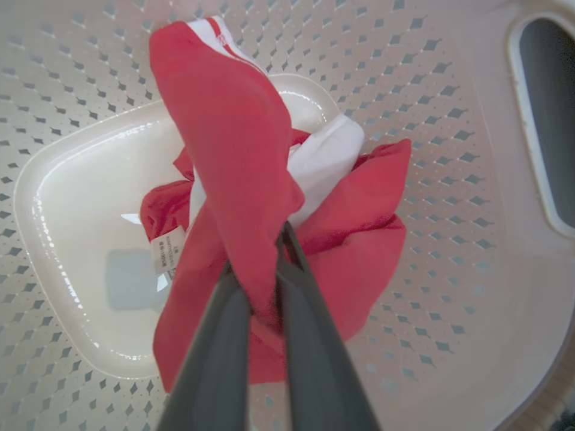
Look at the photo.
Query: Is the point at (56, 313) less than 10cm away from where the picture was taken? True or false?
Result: False.
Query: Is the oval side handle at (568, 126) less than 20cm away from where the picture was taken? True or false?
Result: True.
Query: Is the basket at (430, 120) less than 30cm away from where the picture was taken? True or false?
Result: True.
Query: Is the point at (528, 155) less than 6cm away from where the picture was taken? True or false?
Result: False.
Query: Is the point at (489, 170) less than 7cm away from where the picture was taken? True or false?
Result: False.
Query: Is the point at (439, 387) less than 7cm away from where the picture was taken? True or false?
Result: False.
